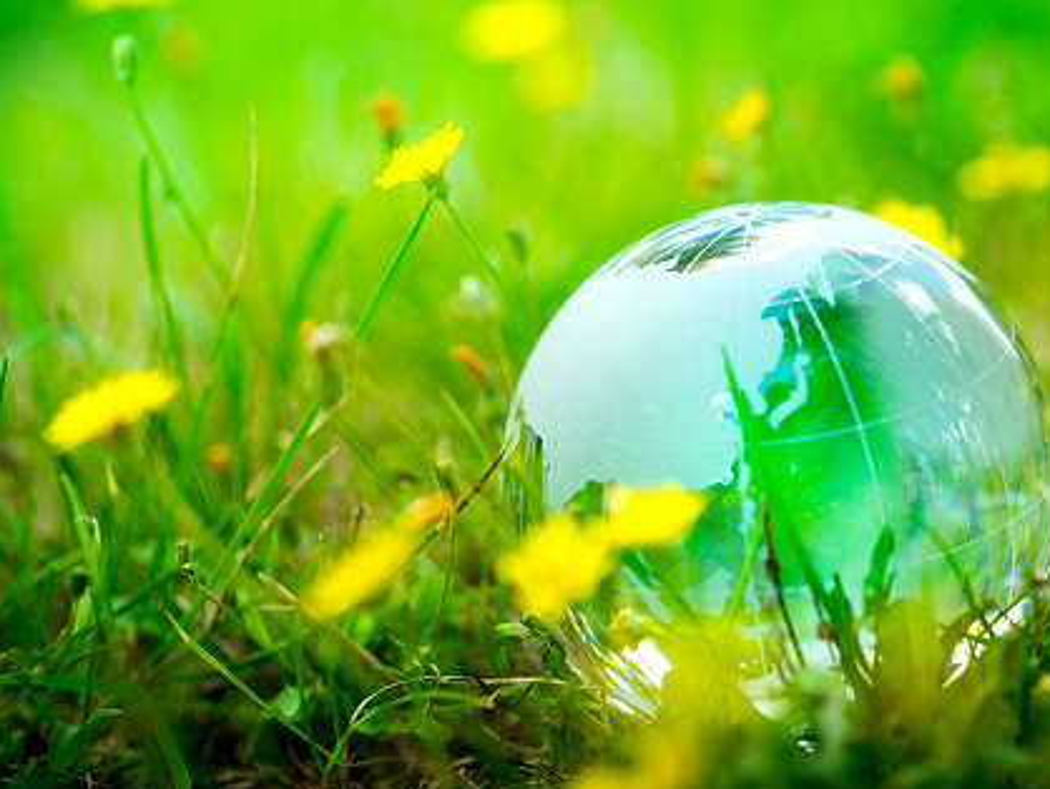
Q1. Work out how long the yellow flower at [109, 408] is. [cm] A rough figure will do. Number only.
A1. 2

